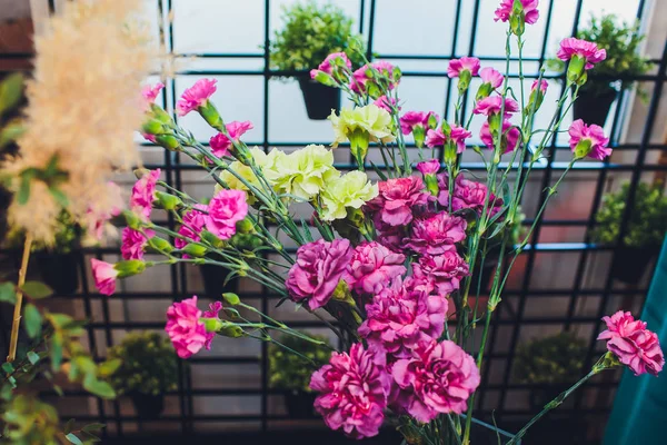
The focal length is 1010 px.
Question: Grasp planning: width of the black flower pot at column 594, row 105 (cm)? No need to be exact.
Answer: 10 cm

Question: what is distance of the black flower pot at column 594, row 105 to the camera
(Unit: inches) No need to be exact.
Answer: 82 in

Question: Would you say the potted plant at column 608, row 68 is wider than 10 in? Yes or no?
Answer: no

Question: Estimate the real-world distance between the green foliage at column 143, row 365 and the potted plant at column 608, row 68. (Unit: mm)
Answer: 1199 mm

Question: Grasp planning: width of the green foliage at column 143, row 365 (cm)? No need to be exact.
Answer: 16 cm

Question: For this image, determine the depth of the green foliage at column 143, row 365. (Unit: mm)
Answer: 2272 mm

